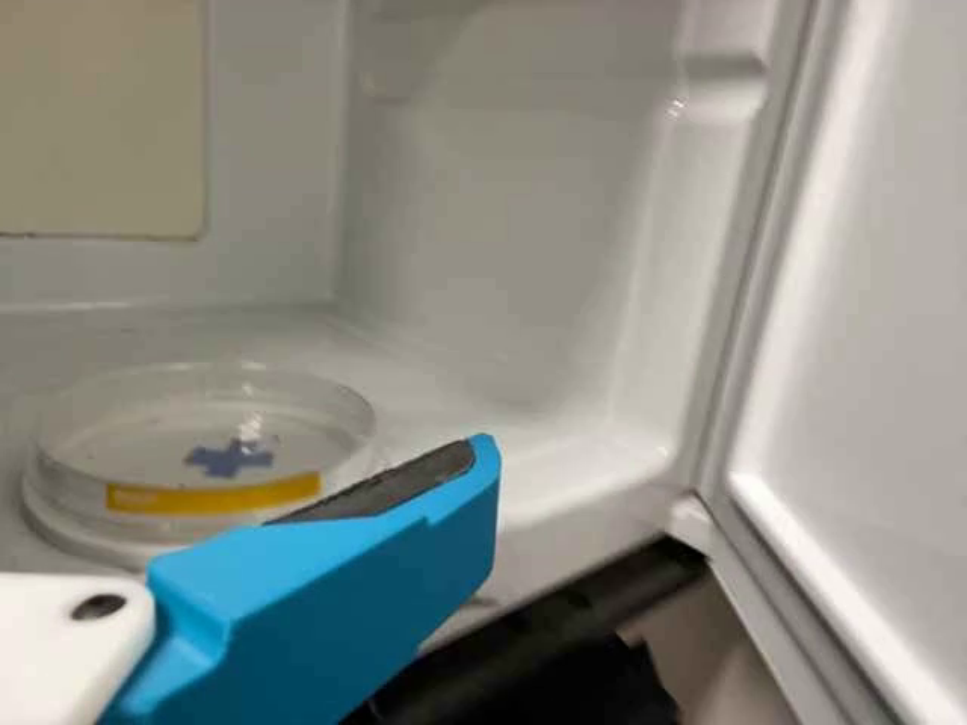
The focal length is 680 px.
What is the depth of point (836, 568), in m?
0.182
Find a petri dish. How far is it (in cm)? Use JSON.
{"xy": [153, 459], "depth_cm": 20.0}
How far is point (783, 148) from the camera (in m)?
0.221
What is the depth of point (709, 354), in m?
0.249
